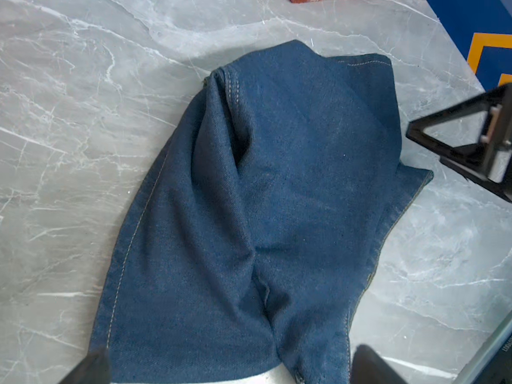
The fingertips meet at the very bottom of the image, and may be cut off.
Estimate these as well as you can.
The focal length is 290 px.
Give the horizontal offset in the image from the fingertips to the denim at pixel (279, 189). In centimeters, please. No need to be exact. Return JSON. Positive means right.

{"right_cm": 5}

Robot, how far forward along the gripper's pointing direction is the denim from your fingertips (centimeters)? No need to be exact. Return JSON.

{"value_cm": 20}

